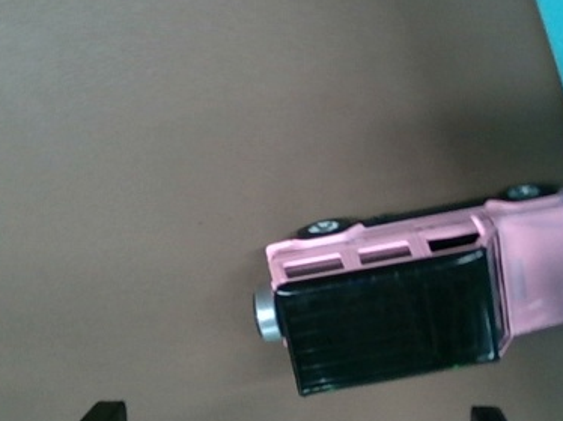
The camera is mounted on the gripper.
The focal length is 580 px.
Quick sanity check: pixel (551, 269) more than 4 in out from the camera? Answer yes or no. Yes.
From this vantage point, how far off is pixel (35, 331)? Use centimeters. 23.5 cm, roughly.
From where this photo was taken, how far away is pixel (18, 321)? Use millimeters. 234 mm from the camera.
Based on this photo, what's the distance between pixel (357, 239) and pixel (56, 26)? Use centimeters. The distance is about 12.7 cm.
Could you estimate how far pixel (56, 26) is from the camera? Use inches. Roughly 8.2 in from the viewpoint.
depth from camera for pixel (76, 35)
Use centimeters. Approximately 20.8 cm.
